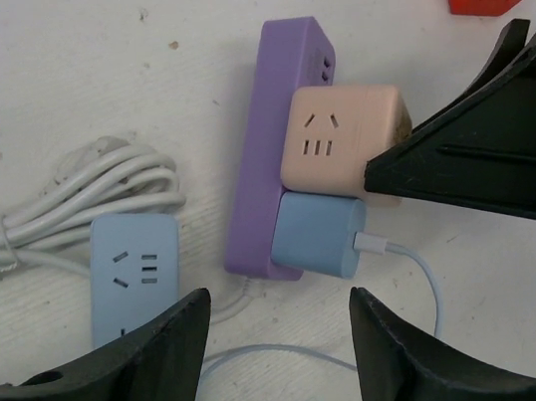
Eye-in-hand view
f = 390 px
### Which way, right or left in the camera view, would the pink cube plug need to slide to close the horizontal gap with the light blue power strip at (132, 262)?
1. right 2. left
2

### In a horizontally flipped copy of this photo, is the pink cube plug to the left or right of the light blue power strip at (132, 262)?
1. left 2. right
1

